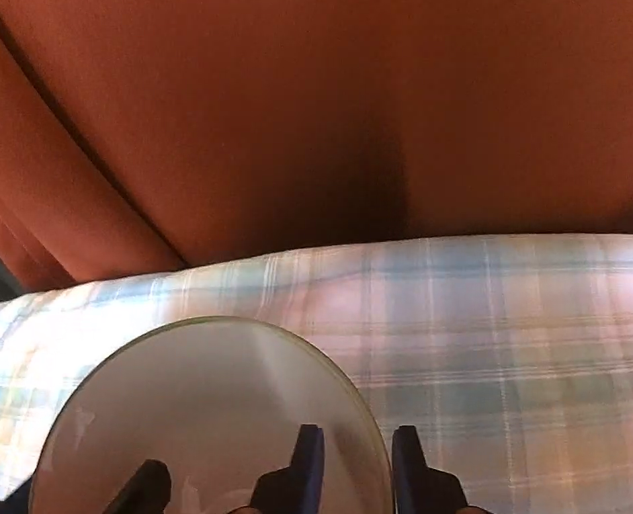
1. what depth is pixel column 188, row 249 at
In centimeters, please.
25.3 centimeters
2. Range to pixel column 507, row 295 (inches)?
7.5 inches
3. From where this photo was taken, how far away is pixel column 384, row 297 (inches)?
8.1 inches
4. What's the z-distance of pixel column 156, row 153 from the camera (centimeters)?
19.7 centimeters
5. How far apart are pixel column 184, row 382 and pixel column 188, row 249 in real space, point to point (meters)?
0.130 meters
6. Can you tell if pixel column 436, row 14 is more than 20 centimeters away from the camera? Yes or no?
no
